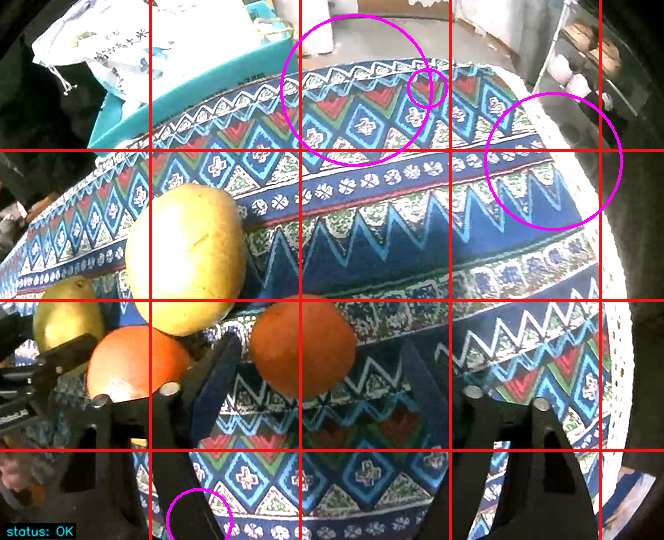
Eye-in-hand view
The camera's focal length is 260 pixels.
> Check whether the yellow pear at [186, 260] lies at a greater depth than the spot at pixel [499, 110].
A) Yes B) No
B
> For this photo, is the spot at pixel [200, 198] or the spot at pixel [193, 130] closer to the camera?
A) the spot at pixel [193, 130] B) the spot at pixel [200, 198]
B
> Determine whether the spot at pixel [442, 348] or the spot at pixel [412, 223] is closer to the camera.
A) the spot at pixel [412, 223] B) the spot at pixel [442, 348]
B
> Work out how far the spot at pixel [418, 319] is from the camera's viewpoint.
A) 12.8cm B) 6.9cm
A
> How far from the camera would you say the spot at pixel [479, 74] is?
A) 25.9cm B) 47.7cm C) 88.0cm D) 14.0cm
D
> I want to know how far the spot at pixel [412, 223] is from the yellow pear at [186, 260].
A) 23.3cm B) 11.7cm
B
